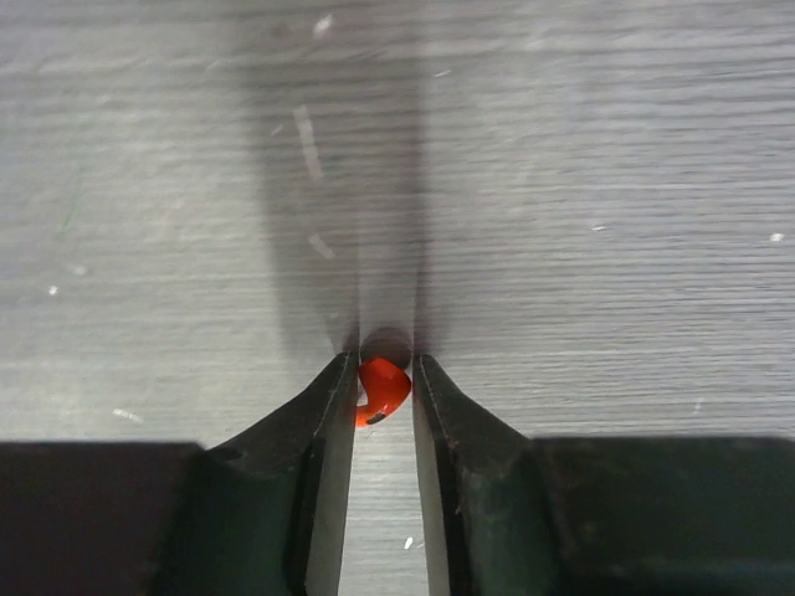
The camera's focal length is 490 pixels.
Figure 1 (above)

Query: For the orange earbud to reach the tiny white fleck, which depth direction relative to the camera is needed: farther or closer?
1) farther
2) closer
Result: 2
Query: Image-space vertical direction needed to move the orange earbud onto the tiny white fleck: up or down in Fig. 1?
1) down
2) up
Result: 2
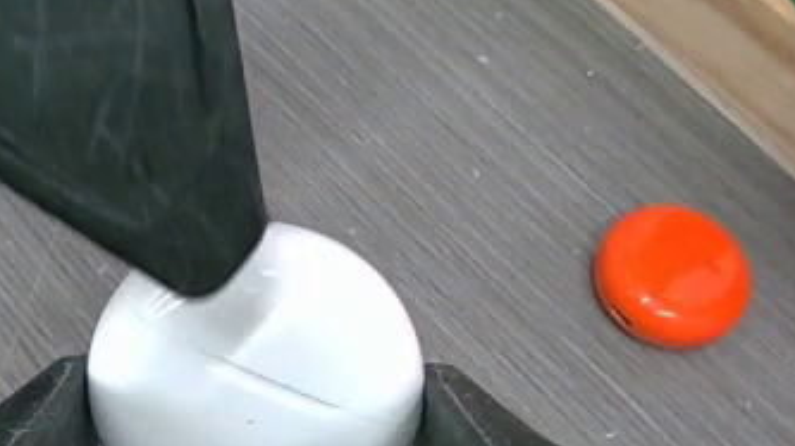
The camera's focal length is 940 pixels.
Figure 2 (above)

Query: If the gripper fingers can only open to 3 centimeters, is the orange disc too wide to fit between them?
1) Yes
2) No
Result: 1
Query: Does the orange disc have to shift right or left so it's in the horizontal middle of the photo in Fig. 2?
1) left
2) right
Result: 1
